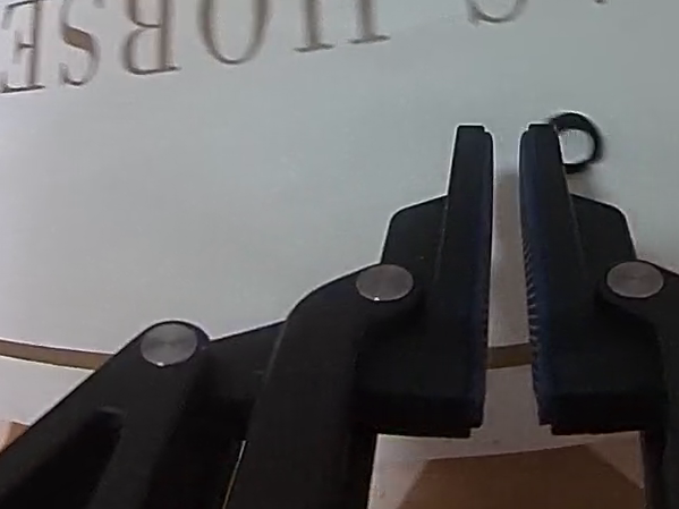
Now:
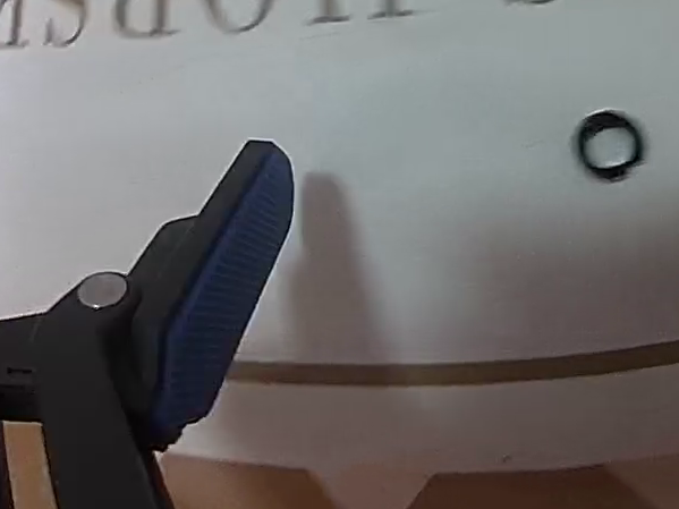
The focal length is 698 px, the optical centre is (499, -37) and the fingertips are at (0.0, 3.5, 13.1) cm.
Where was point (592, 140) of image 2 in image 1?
[555, 140]
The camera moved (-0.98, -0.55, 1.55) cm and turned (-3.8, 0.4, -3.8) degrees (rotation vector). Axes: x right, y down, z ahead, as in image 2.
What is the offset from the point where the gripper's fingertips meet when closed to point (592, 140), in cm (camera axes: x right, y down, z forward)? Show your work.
Same point in image 1: (555, 140)
Lens distortion: small
Corrected for the turn = (555, 140) rotated by (3.8, -0.4, 3.8) degrees = (539, 95)
Parallax in x = 539 − 592 = -53 px
Pixels from centre = 539 − 499 = 40 px
Depth = (focal length × move right − pixels from centre × move ahead) ÷ parallax = (698 × (-0.98) − 40 × 1.55) ÷ (-53) = (-684.04 − 62) ÷ (-53) = -746.04 ÷ (-53) = 14.1 cm
Right of the camera = (x − centre x) × depth ÷ focal length = (592 − 499) × 14.1 ÷ 698 = 1.9 cm
Down from the camera = (y − centre y) × depth ÷ focal length = (140 − (-37)) × 14.1 ÷ 698 = 3.6 cm
From the fingertips = (right, down, depth) − fingertips = (1.9, 3.6, 14.1) − (0.0, 3.5, 13.1) = (1.9, 0.1, 1.0) cm
Is that point where the fingertips would close? maybe
